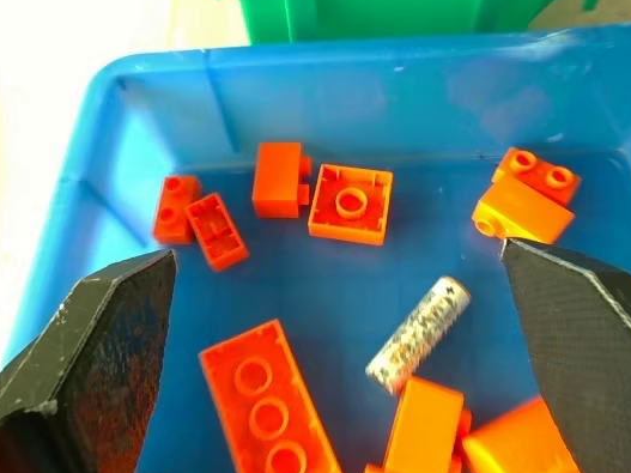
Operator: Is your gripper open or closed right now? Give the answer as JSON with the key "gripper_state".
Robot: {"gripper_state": "open"}
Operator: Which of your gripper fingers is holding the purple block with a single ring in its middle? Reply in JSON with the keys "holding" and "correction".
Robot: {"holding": null, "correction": "The block with a single ring in its middle is orange-red, not purple, and neither finger is holding it."}
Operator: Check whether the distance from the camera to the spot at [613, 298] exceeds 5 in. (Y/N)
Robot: N
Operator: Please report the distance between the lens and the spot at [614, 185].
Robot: 7.9 in
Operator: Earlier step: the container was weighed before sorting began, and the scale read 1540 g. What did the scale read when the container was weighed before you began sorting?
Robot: The scale read 1540 g.
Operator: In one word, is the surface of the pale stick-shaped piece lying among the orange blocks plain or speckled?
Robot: Speckled
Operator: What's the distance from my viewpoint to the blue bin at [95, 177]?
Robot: 6.3 in
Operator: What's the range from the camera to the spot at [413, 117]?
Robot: 7.6 in
